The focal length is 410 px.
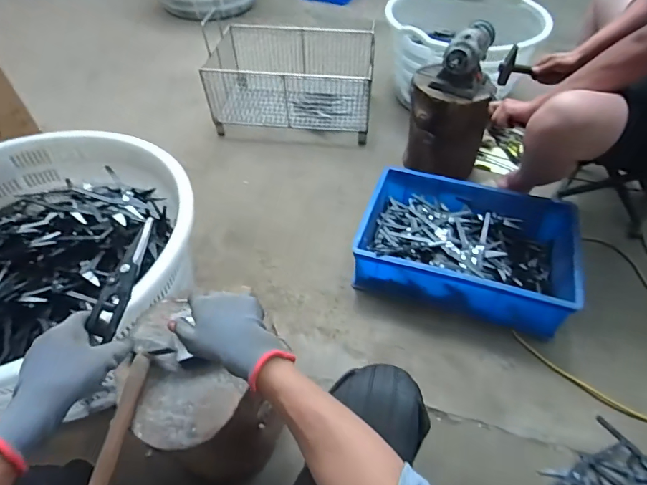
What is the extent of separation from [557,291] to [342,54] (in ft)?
3.840

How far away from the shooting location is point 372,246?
1.061 m

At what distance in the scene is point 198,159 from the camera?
150.5 centimetres

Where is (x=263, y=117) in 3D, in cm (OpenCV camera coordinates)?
(-22.2, -46.5, 155.3)

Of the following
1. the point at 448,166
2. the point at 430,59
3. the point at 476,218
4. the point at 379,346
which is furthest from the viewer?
the point at 430,59

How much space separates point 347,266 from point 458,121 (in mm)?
521

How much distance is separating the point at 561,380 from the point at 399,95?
1.173m

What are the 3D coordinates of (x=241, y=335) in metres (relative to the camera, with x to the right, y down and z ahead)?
(-0.083, 0.095, 0.419)

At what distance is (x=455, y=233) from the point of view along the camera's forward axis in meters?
1.056

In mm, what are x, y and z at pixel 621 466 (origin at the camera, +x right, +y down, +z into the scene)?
(576, 433, 761)

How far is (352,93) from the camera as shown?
4.739 feet

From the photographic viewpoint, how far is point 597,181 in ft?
3.844

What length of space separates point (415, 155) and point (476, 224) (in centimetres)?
36.4

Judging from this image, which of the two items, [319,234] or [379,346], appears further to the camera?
[319,234]

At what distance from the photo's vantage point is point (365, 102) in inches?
56.75

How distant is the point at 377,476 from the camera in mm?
348

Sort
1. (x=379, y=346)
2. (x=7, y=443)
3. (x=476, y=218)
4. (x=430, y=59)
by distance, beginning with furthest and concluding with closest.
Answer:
(x=430, y=59)
(x=476, y=218)
(x=379, y=346)
(x=7, y=443)

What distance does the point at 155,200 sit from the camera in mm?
1031

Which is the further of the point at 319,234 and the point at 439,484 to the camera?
the point at 319,234

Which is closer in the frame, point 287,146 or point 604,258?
point 604,258

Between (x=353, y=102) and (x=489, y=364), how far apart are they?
98.3 cm

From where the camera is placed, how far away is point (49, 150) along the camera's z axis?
1.040 meters

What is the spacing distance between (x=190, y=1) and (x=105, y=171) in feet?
5.733
